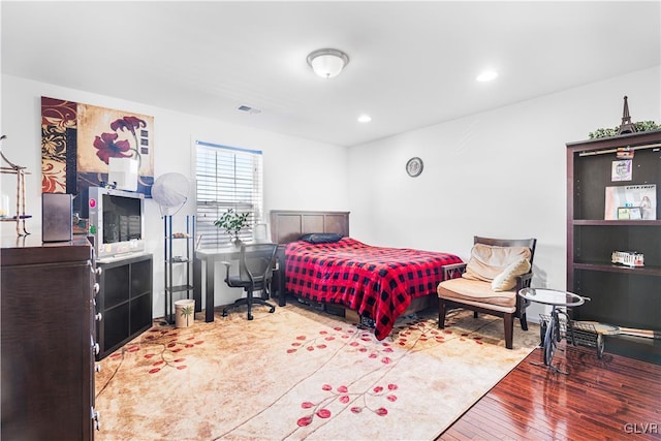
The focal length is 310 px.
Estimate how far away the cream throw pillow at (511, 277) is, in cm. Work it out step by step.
Edges: (494, 291), (528, 261)
Real size ≈ 41.9 cm
Size in pixels = √((528 − 494)² + (291 − 261)²) = 45 px
Depth = focal length × real size / size in pixels = 310 × 41.9 / 45 = 288.6 cm
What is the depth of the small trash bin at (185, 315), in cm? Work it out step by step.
Edges: (184, 299), (184, 328)
Real size ≈ 31.3 cm
Size in pixels = 328 − 299 = 29 px
Depth = focal length × real size / size in pixels = 310 × 31.3 / 29 = 334.6 cm
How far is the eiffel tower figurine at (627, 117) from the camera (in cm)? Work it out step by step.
Edges: (623, 96), (632, 133)
Real size ≈ 31.3 cm
Size in pixels = √((632 − 623)² + (133 − 96)²) = 38 px
Depth = focal length × real size / size in pixels = 310 × 31.3 / 38 = 255.3 cm
